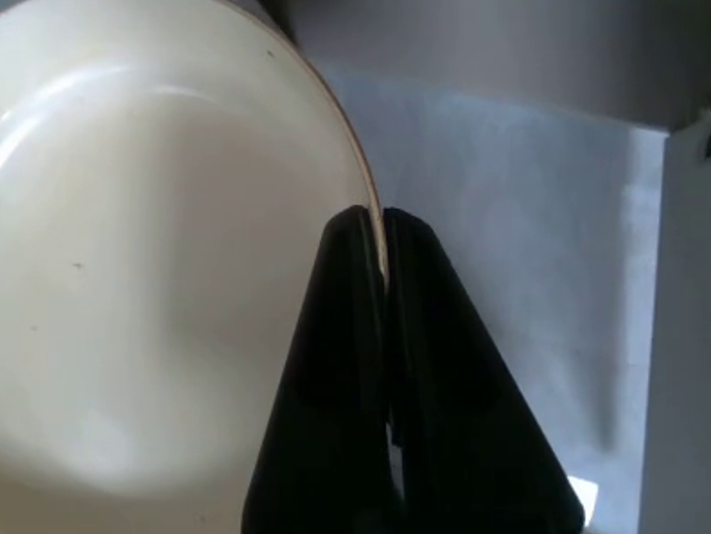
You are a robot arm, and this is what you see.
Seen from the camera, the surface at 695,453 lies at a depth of 0.475 m.
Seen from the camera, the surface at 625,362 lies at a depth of 0.702 m.
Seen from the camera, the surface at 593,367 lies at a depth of 0.710 m.
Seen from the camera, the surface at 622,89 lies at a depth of 0.586 m.
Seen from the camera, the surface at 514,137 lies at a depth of 0.721 m.
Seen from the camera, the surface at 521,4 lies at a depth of 0.595 m.
